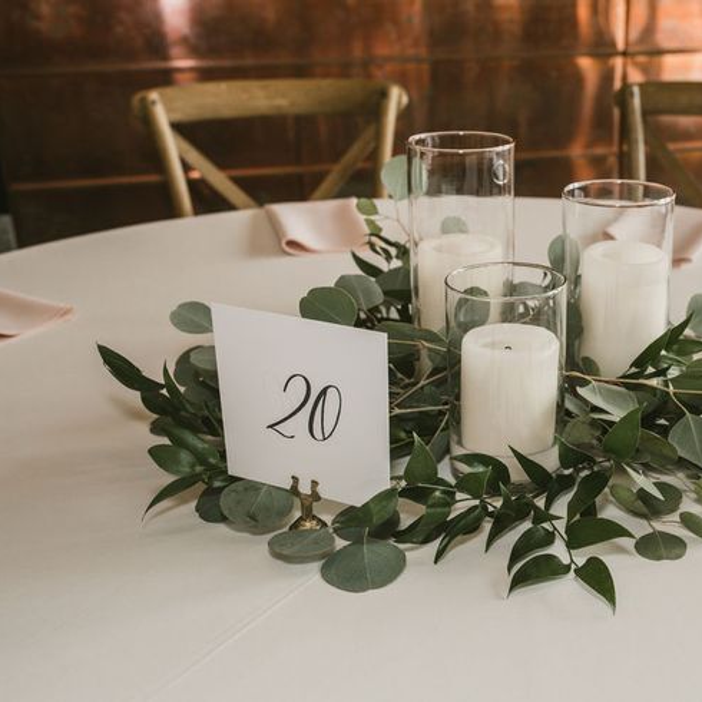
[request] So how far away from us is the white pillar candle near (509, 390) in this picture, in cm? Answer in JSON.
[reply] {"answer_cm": 123.1}
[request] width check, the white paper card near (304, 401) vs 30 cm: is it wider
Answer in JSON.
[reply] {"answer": false}
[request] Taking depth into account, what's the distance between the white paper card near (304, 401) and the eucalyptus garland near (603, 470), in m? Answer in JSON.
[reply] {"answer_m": 0.232}
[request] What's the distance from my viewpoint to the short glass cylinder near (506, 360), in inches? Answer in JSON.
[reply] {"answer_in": 48.2}
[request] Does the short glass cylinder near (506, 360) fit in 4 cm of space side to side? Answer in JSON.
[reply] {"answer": false}
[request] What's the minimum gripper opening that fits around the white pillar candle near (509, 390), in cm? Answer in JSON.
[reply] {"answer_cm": 7.1}
